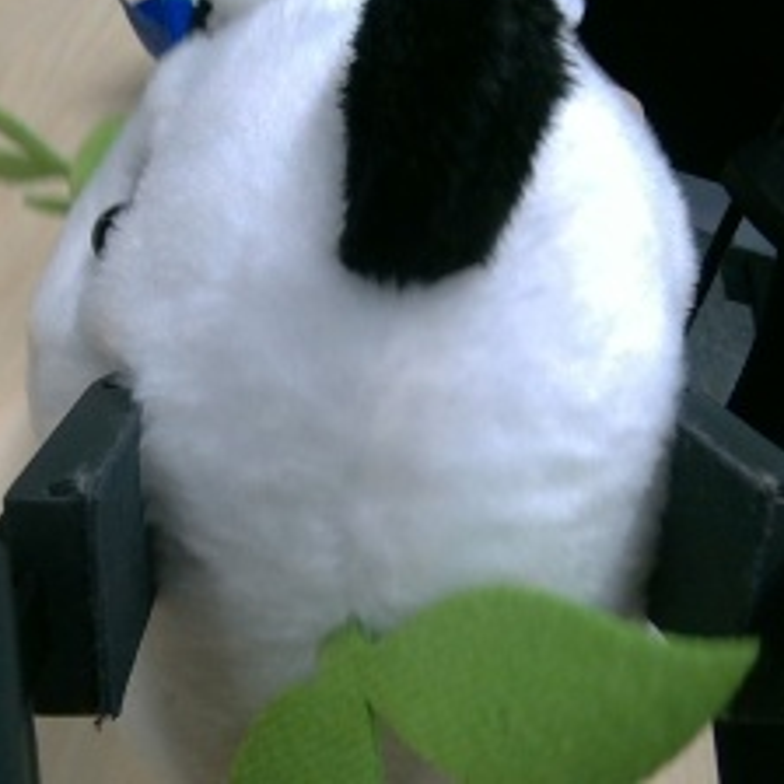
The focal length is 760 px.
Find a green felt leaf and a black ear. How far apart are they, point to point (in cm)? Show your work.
Green felt leaf: pixel (488, 680), depth: about 7.3 cm
Black ear: pixel (442, 110), depth: about 7.2 cm
Difference in the image plane: about 5.5 cm
Depth difference = 7.3 - 7.2 = 0.1 cm
Total distance = sqrt(difference in the image plane^2 + depth difference^2) = sqrt(5.5^2 + 0.1^2) = 5.5 cm
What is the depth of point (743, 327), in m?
1.40
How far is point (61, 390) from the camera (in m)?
0.12
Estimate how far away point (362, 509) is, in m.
0.08
